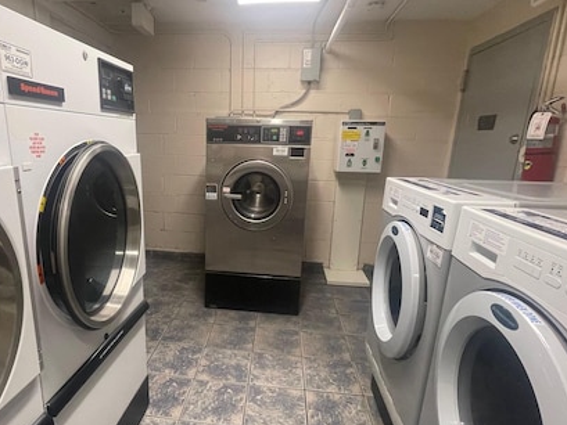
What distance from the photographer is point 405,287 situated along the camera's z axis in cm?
124

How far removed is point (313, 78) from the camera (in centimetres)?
308

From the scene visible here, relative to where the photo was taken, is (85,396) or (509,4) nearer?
(85,396)

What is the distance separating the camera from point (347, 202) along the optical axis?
3.33 m

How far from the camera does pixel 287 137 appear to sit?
236 cm

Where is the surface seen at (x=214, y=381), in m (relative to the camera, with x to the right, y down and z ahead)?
(-0.39, 0.92, 1.79)

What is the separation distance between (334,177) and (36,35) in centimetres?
273

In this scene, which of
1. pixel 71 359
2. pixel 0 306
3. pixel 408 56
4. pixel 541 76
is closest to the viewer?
pixel 0 306

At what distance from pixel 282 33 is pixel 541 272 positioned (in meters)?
2.84

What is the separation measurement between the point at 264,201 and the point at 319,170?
883 millimetres

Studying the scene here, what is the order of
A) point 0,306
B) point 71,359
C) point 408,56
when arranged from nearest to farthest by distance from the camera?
point 0,306
point 71,359
point 408,56

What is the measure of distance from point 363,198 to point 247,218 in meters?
1.31

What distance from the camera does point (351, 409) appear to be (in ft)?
5.64

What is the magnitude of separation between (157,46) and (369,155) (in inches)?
81.5

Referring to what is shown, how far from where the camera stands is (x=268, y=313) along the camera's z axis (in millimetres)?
2594

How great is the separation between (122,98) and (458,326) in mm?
1263

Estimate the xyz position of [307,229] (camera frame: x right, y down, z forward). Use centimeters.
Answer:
(18, 17, 336)

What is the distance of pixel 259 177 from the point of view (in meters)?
2.55

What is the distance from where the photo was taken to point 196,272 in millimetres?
3160

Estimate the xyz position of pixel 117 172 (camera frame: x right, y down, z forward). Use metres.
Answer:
(-0.61, -0.14, 1.18)

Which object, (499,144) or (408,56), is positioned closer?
(499,144)

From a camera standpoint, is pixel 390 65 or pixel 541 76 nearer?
pixel 541 76

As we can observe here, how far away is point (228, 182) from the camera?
2379 millimetres
